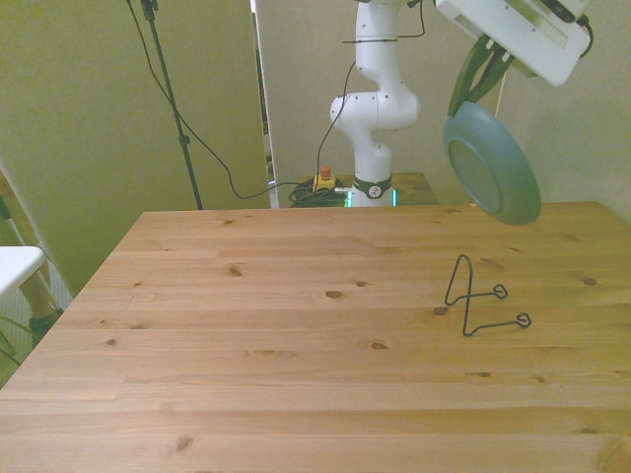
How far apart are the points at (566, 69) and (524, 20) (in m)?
0.085
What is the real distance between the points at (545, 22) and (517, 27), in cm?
3.9
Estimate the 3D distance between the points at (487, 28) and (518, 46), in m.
0.047
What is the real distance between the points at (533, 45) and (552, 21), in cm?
3.7
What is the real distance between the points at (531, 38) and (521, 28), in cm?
2.0
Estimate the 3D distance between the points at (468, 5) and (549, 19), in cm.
10.9
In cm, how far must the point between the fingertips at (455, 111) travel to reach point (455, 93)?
2.5
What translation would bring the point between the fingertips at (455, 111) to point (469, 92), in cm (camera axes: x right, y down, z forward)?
1.3, -2.1, -1.5
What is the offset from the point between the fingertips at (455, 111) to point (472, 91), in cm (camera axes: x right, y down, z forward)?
2.0, -2.5, -0.7
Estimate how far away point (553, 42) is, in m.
0.488
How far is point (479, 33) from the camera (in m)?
0.506
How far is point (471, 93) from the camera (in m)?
0.506
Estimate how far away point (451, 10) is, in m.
0.486
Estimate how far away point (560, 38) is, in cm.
49.1
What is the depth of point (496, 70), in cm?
49.6
